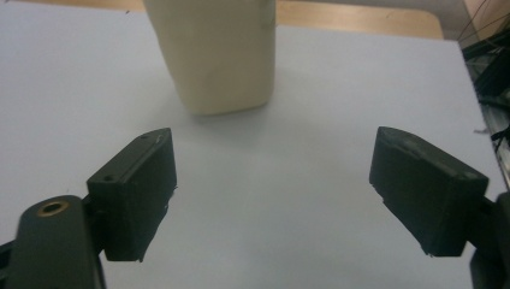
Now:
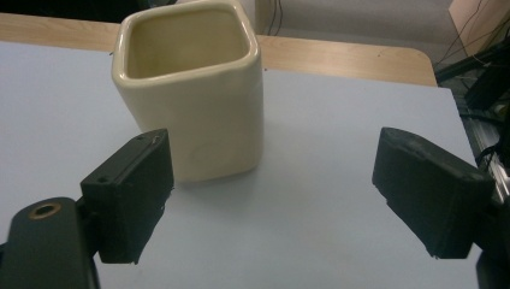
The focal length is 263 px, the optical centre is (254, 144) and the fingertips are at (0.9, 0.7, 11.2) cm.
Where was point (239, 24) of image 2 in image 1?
out of view
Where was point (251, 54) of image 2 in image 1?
out of view
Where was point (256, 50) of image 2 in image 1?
out of view
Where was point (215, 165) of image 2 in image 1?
[228, 95]
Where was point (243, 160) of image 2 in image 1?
[255, 94]
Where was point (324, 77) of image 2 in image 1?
[333, 32]
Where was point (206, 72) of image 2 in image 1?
out of view
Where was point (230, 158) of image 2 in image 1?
[242, 87]
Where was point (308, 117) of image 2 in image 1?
[317, 65]
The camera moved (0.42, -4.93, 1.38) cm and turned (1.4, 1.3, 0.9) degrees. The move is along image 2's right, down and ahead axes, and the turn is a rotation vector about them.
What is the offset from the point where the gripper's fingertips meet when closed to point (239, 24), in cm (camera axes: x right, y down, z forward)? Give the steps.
In image 1: out of view, so can't triangulate
Depth by eye ≈ 16.5 cm
Right of the camera = (x − centre x) × depth ÷ focal length = (239 − 254) × 16.5 ÷ 263 = -0.9 cm
Down from the camera = (y − centre y) × depth ÷ focal length = (24 − 144) × 16.5 ÷ 263 = -7.5 cm
From the fingertips = (right, down, depth) − fingertips = (-0.9, -7.5, 16.5) − (0.9, 0.7, 11.2) = (-1.8, -8.2, 5.3) cm
Would the fingertips close on that exact spot? no
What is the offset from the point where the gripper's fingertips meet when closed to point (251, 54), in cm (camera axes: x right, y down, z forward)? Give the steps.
In image 1: out of view, so can't triangulate
Depth by eye ≈ 14.0 cm
Right of the camera = (x − centre x) × depth ÷ focal length = (251 − 254) × 14.0 ÷ 263 = -0.2 cm
Down from the camera = (y − centre y) × depth ÷ focal length = (54 − 144) × 14.0 ÷ 263 = -4.8 cm
From the fingertips = (right, down, depth) − fingertips = (-0.2, -4.8, 14.0) − (0.9, 0.7, 11.2) = (-1.1, -5.5, 2.8) cm
Would the fingertips close on that exact spot? no
